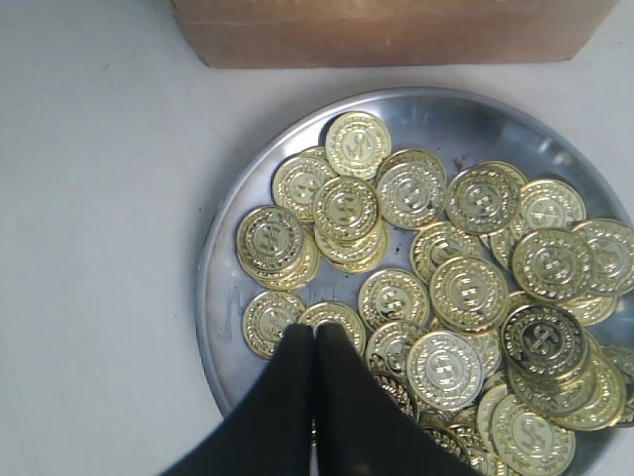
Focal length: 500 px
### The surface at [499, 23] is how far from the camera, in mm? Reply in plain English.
Seen from the camera, the surface at [499, 23] lies at a depth of 221 millimeters.

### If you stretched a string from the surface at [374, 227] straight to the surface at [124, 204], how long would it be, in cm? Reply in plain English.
The 3D distance between the surface at [374, 227] and the surface at [124, 204] comes to 13.5 centimeters.

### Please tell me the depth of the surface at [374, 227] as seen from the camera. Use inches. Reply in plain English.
The surface at [374, 227] lies at roughly 9.7 inches from the camera.

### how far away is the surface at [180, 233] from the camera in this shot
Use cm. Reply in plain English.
Along the camera's viewing axis, the surface at [180, 233] is 26.5 centimeters out.

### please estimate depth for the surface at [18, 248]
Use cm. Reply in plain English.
The distance from the camera to the surface at [18, 248] is 27.4 centimeters.

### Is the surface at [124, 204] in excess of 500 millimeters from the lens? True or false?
False.

